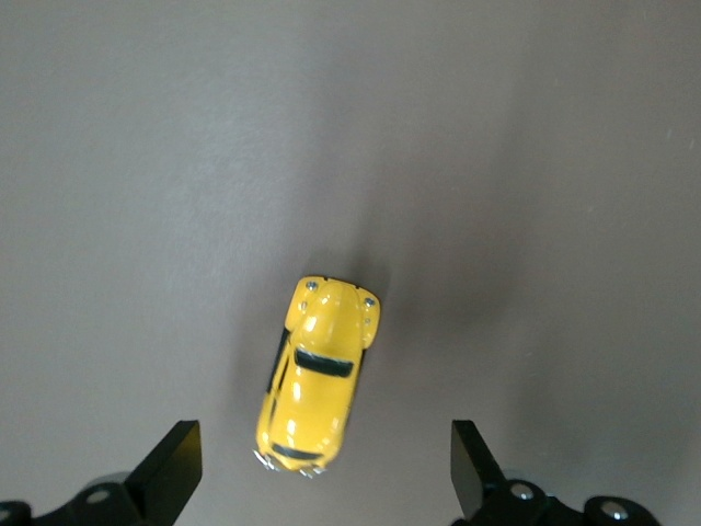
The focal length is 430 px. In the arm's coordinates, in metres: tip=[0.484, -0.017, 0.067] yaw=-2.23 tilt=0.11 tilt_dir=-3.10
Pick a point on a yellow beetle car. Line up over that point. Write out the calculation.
Yellow beetle car: pixel (332, 320)
Where the gripper would land: (326, 382)
Error right in the picture ≈ 0.004 m
Error up in the picture ≈ 0.027 m
Picture right, in the arm's axes = (cos(yaw), sin(yaw)) = (cos(-2.23), sin(-2.23)) = (-0.612, -0.790)
Picture up, in the arm's axes = (-sin(yaw), cos(yaw)) = (0.790, -0.612)
Move = error right * picture right + error up * picture up = 0.004 * (-0.612, -0.790) + 0.027 * (0.790, -0.612) = (0.019, -0.020) m
Target = tip + move = (0.484, -0.017) + (0.019, -0.020) = (0.503, -0.037) m
Distance to move = sqrt(0.019^2 + (-0.020)^2) = 0.028 m
Already lined up (within 0.02 m)? 0.028 >= 0.02, so no
